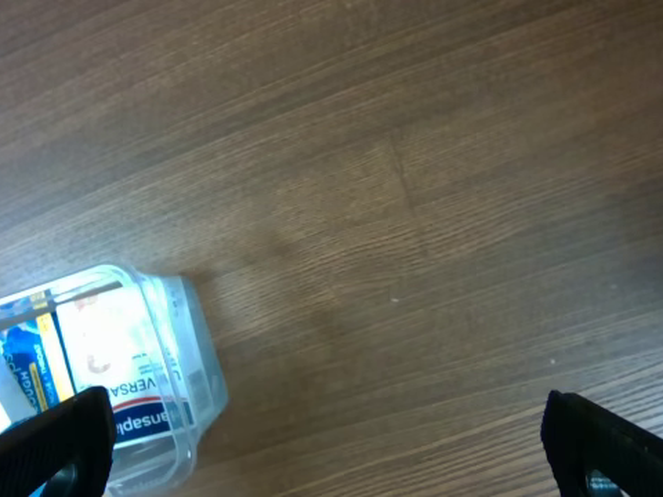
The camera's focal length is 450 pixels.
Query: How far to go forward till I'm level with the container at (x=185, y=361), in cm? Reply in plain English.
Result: Along the tool axis, the container at (x=185, y=361) sits beyond the tool tip by 17.6 cm.
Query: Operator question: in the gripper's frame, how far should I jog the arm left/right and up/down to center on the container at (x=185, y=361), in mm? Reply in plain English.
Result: Aligning the claw with the container at (x=185, y=361) in the gripper's frame takes 108 mm to the left and 129 mm down.
